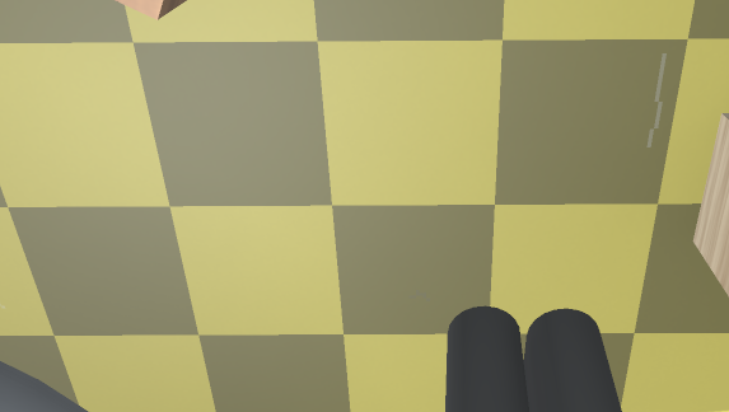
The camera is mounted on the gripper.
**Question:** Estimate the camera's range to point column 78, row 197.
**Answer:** I'd estimate 0.12 m.

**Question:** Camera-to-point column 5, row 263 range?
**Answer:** Maybe 0.12 m.

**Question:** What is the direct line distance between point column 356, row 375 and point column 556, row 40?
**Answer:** Best guess: 0.07 m.

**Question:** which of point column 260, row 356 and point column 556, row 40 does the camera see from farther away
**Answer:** The farther one is point column 260, row 356.

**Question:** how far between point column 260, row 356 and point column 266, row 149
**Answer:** Roughly 0.04 m in a straight line.

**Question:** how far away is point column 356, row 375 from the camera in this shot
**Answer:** I'd estimate 0.13 m.

